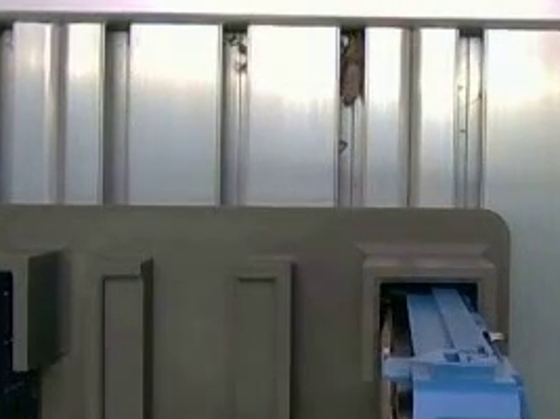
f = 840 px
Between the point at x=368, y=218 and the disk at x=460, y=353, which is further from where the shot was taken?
Looks like the point at x=368, y=218.

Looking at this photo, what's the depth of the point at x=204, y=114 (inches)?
Around 11 inches.

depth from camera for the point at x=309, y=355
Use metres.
Around 0.28 metres.

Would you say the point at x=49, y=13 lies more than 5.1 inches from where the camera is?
yes

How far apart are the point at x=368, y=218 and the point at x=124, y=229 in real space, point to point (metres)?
Approximately 0.08 metres.

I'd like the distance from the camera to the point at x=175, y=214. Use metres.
Its depth is about 0.28 metres.

